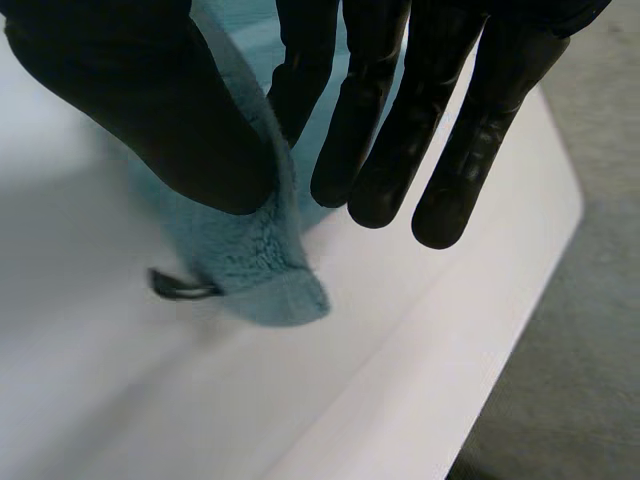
Input: What's the camera's distance to the surface at (x=177, y=360)? Reply in plain English.
Output: Estimated at 0.203 m.
Input: The small dark loop tag at (x=181, y=288) closer than 0.11 m to the lens?
Output: No
Input: What distance separates the surface at (x=96, y=257) from the small dark loop tag at (x=181, y=288)? Reply in plain English.
Output: roughly 0.043 m
Input: Tell me the distance from the viewpoint to the surface at (x=121, y=399). Reply in plain English.
Output: I'd estimate 0.185 m.
Input: What depth would a depth sensor at the camera report for the surface at (x=156, y=335)? Reply in plain English.
Output: That's 0.198 m.
Input: How far into the scene is the surface at (x=96, y=257), counting from the camera? Reply in plain English.
Output: 0.185 m.
Input: Which is further off, the surface at (x=364, y=307) or the surface at (x=22, y=111)? Reply in plain English.
Output: Farther: the surface at (x=364, y=307)
Input: In the actual world, the surface at (x=364, y=307) is how far from the surface at (x=121, y=399)? Reply in plain English.
Output: About 0.165 m, straight-line.
